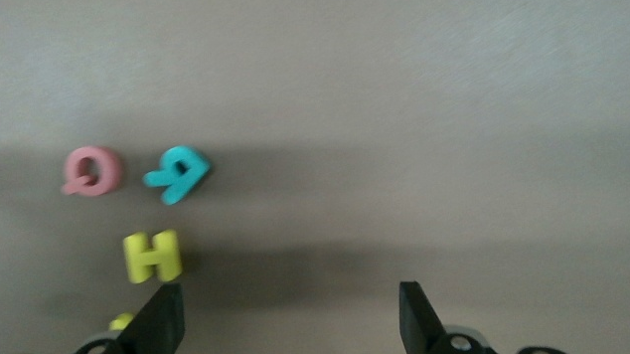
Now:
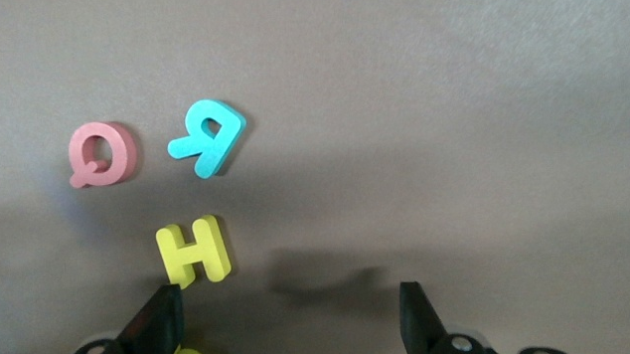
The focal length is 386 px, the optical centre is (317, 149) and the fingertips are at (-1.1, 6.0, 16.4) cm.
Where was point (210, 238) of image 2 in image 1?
[168, 247]
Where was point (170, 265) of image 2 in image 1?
[131, 264]
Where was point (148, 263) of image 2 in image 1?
[115, 258]
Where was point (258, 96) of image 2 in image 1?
[225, 147]
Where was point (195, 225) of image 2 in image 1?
[157, 236]
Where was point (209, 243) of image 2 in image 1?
[167, 251]
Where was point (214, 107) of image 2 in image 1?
[186, 153]
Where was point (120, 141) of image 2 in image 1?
[108, 164]
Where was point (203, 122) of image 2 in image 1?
[175, 163]
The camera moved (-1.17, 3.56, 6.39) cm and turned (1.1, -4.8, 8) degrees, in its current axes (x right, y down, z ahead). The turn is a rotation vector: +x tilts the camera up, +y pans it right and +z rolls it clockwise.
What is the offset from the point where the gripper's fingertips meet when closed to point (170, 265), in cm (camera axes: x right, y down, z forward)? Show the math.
Match in image 1: (131, 264)
Lens distortion: small
Without the rotation = (131, 264) rotated by (-1.1, 4.8, -8) degrees = (186, 290)
Shift in y = 290 - 265 = 25 px
Pixels from centre = 290 - 149 = 141 px
Depth = (focal length × move down - pixels from centre × move ahead) / shift = (386 × 3.56 - 141 × 6.39) / 25 = (1374.16 - 900.99) / 25 = 473.17 / 25 = 18.9 cm
Right of the camera = (x - centre x) × depth / focal length = (170 - 317) × 18.9 / 386 = -7.2 cm
Down from the camera = (y - centre y) × depth / focal length = (265 - 149) × 18.9 / 386 = 5.7 cm
From the fingertips = (right, down, depth) - fingertips = (-7.2, 5.7, 18.9) - (-1.1, 6.0, 16.4) = (-6.1, -0.3, 2.5) cm
If I closed now, would that point be between the fingertips? no
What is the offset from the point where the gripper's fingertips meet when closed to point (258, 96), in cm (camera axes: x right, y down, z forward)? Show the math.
Match in image 1: (225, 147)
Lens distortion: small
Without the rotation = (225, 147) rotated by (-1.1, 4.8, -8) degrees = (260, 165)
Shift in y = 165 - 96 = 69 px
Pixels from centre = 165 - 149 = 16 px
Depth = (focal length × move down - pixels from centre × move ahead) / shift = (386 × 3.56 - 16 × 6.39) / 69 = (1374.16 - 102.24) / 69 = 1271.92 / 69 = 18.4 cm
Right of the camera = (x - centre x) × depth / focal length = (258 - 317) × 18.4 / 386 = -2.8 cm
Down from the camera = (y - centre y) × depth / focal length = (96 - 149) × 18.4 / 386 = -2.5 cm
From the fingertips = (right, down, depth) - fingertips = (-2.8, -2.5, 18.4) - (-1.1, 6.0, 16.4) = (-1.7, -8.5, 2.0) cm
If I closed now, would that point be between the fingertips? no
